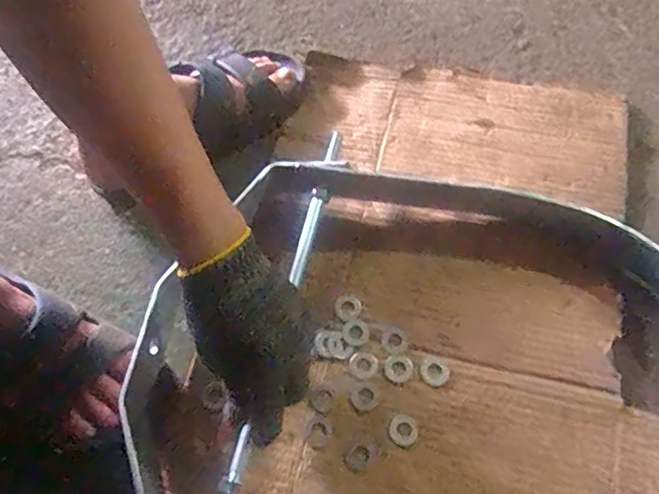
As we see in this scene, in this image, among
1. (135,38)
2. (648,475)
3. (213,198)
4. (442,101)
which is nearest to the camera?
(135,38)

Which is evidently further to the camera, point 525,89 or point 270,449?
point 525,89

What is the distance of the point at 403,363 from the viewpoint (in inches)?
19.26

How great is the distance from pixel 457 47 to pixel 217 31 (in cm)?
31.0

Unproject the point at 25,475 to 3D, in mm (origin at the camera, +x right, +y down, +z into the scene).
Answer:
(-251, 189, 447)

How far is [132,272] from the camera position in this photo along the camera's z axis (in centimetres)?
56.3

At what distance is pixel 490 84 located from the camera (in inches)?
24.59

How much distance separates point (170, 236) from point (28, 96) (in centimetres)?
43.3

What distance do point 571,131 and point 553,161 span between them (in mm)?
47

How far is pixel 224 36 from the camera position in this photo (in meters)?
0.71

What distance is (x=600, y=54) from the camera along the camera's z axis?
2.132ft

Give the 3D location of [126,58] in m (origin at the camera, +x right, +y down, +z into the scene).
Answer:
(-0.131, -0.122, 0.352)

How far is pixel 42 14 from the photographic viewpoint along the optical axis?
329 mm

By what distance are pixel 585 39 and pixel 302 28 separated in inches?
13.80

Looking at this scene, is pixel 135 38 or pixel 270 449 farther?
pixel 270 449

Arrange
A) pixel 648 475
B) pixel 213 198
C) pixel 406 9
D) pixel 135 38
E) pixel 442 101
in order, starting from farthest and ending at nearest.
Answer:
1. pixel 406 9
2. pixel 442 101
3. pixel 648 475
4. pixel 213 198
5. pixel 135 38

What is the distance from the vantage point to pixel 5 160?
0.65m

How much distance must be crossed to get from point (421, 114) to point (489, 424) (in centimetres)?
33.9

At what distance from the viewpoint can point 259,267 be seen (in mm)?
450

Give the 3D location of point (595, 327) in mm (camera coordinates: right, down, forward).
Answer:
(242, 73, 493)

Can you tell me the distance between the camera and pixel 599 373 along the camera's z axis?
474 mm

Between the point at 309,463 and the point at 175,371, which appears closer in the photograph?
the point at 309,463

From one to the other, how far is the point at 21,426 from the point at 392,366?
322 mm
